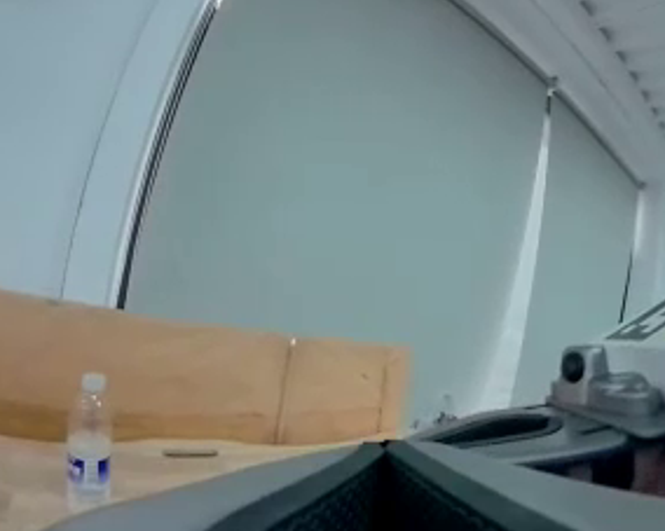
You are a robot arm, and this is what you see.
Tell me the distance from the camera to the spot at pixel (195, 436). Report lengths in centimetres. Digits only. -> 77.7
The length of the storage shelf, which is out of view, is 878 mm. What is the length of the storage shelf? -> The storage shelf is 878 mm long.
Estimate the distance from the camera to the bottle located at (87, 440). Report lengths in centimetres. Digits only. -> 43.2
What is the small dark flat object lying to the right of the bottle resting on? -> It is resting on the tan brown surface.
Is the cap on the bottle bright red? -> No, the cap on the bottle is white.
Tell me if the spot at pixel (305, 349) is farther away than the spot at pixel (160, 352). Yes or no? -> yes
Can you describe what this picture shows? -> A clear plastic bottle with a blue and white label stands on a tan surface in front of a low brown panel, with large grey-green blinds behind it and dark gripper parts in the foreground.
